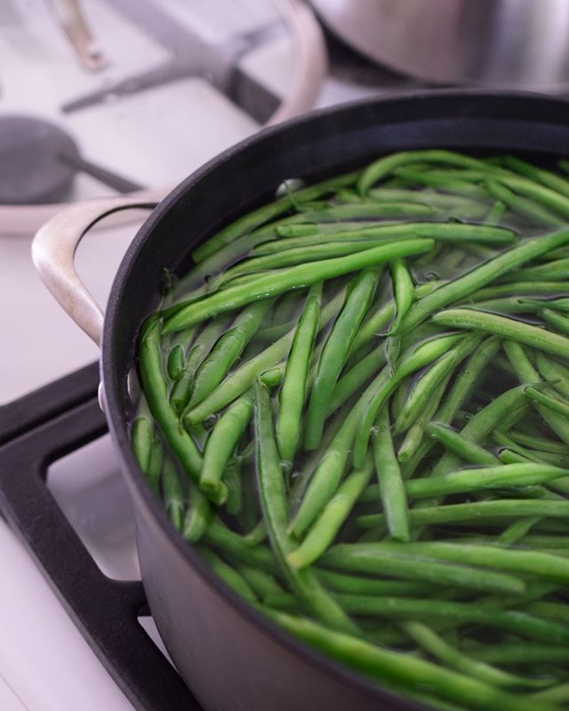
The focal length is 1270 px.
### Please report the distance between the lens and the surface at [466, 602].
49.1 centimetres

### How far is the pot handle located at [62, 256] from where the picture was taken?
55.6 centimetres

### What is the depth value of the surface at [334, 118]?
63.2 centimetres

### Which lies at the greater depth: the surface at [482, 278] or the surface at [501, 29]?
the surface at [501, 29]

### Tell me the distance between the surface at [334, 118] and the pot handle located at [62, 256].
16.2 centimetres

